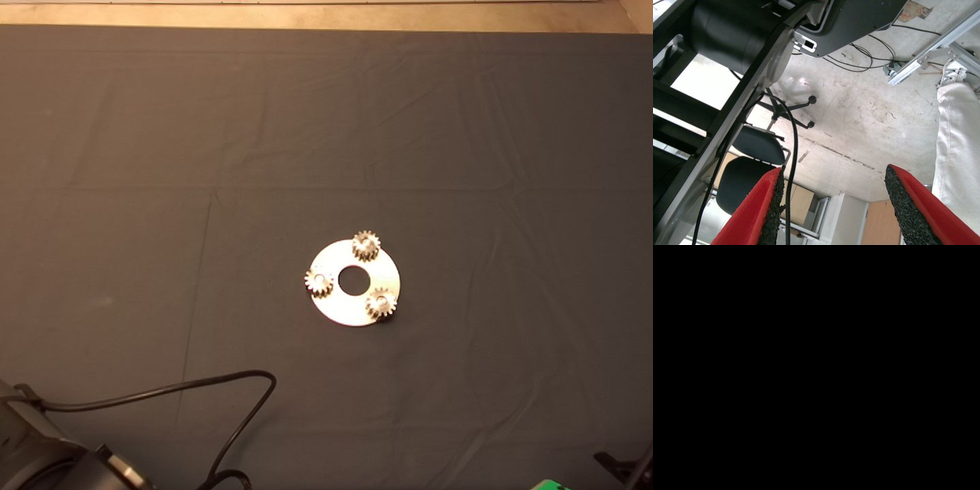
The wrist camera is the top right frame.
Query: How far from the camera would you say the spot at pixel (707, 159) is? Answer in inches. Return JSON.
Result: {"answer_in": 10}
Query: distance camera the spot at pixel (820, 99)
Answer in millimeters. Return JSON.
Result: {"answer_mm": 1678}
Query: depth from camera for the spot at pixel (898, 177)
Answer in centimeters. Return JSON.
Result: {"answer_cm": 8}
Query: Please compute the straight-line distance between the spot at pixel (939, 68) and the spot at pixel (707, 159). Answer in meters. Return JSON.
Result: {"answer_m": 1.20}
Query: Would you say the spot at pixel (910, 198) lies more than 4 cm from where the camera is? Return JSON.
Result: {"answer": true}
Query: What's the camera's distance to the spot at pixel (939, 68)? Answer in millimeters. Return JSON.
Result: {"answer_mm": 1066}
